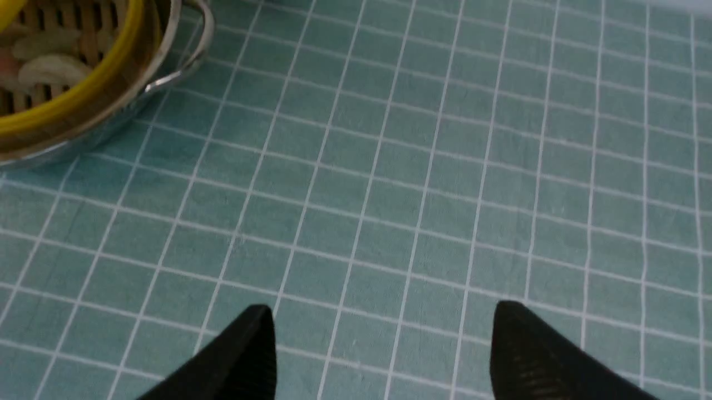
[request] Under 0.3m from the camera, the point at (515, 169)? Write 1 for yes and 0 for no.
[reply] 0
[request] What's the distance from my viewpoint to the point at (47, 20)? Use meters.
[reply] about 0.410m
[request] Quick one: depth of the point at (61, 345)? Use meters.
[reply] about 0.372m
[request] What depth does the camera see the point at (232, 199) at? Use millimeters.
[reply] about 424mm
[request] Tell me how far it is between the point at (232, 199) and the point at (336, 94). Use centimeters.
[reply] about 13.7cm
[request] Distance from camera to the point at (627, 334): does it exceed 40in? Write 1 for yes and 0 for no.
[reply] 0
